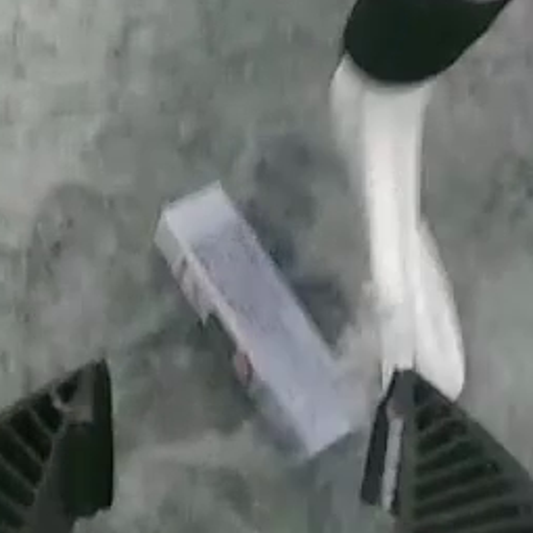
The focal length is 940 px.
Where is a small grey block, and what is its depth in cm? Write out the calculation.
Pixel: (258, 318)
Edges: (177, 198), (335, 442)
Apparent size = sqrt((335 - 177)^2 + (442 - 198)^2) = 291 px
Real size ≈ 5.9 cm
Distance = focal length * real size / apparent size = 940 * 5.9 / 291 = 19.1 cm
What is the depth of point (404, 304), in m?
0.19
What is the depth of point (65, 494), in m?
0.12
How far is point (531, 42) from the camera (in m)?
0.23
